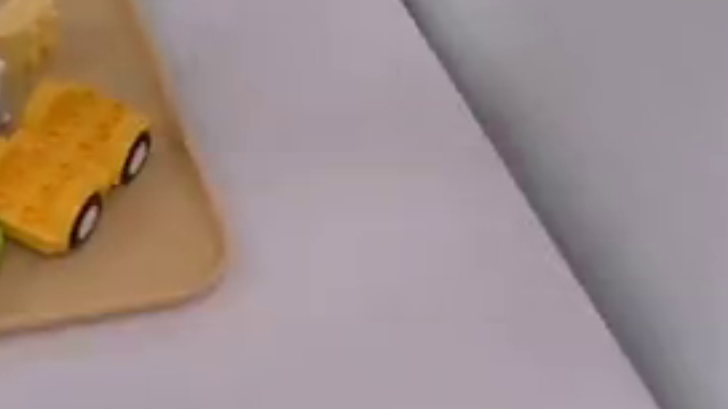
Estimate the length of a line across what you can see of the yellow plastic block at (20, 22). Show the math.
True size ≈ 3.5 cm
Edges: (0, 2), (49, 51)
Size in pixels = sqrt((49 - 0)^2 + (51 - 2)^2) = 69 px
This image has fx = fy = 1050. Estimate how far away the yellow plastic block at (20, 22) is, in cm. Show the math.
Distance = focal length * true size / size in pixels = 1050 * 3.5 / 69 = 53.3 cm
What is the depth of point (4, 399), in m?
0.435
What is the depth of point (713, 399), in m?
0.506
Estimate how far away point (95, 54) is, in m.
0.574
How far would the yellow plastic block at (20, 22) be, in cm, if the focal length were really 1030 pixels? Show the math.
Distance = focal length * true size / size in pixels = 1030 * 3.5 / 69 = 52.2 cm
